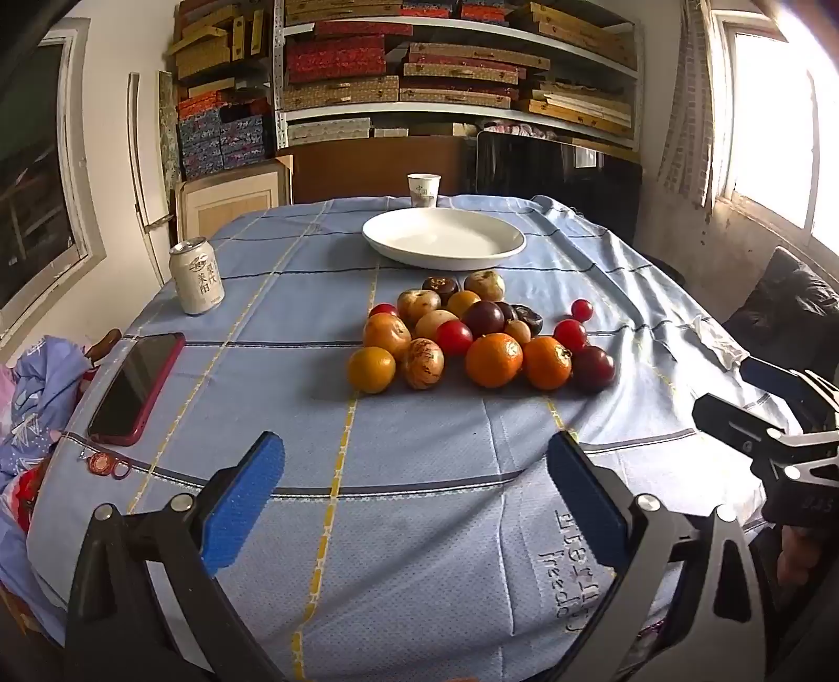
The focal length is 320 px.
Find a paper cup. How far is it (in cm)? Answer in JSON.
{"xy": [423, 185], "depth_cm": 63.7}
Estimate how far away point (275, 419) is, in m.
0.230
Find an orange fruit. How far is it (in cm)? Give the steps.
Location: (493, 358)
Opposite edges: (472, 380), (514, 339)
Apparent size = sqrt((514 - 472)**2 + (380 - 339)**2) = 59 px
Actual size ~ 4.6 cm
Depth = focal length * actual size / apparent size = 320 * 4.6 / 59 = 24.9 cm
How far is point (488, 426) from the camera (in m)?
0.225
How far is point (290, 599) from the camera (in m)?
0.118
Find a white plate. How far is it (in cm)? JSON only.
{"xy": [423, 237], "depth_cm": 52.9}
